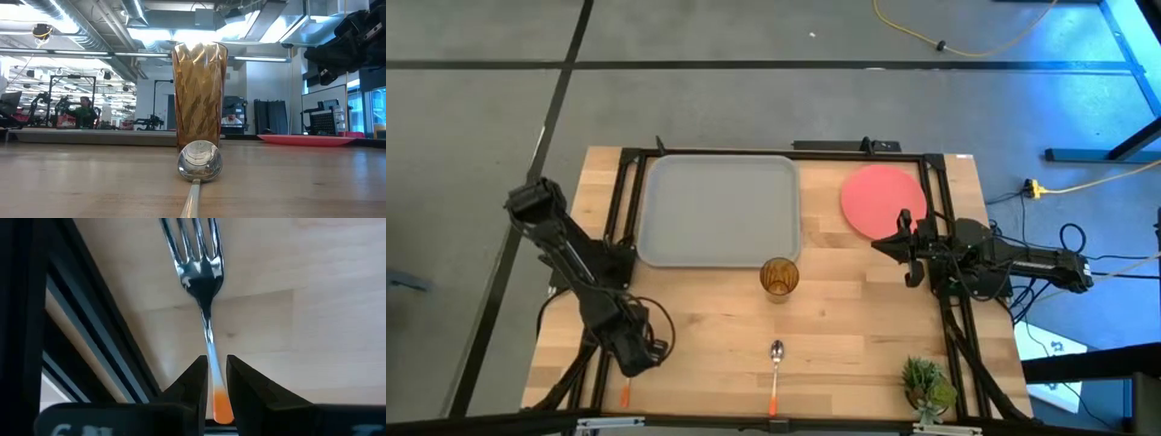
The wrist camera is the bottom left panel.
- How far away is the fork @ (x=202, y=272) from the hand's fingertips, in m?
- roughly 0.051 m
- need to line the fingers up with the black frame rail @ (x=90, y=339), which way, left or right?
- Left!
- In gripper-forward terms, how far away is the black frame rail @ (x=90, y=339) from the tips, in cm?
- About 2.6 cm along the axis.
